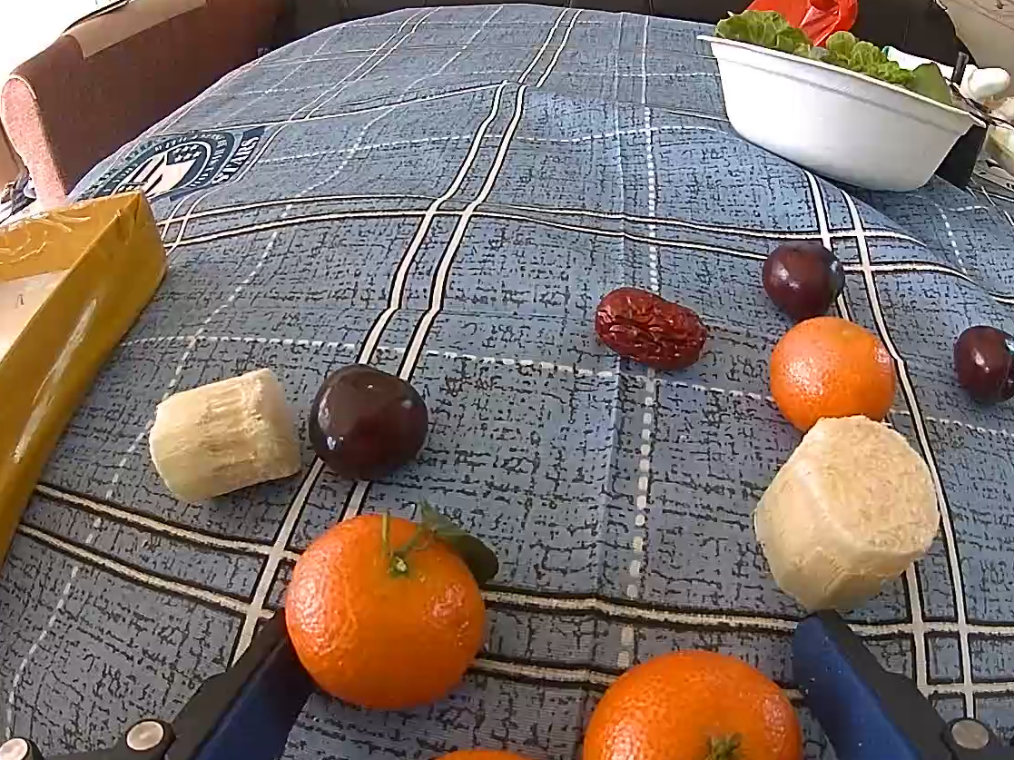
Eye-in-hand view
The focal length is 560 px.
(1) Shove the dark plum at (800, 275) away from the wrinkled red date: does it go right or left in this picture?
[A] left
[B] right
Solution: [B] right
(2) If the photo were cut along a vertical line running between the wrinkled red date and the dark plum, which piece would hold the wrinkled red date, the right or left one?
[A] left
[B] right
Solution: [A] left
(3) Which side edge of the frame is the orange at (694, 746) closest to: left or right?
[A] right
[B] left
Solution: [A] right
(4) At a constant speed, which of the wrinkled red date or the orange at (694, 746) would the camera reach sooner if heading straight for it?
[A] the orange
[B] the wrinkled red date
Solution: [A] the orange
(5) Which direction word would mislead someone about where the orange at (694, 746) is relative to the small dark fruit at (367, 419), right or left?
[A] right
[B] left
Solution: [B] left
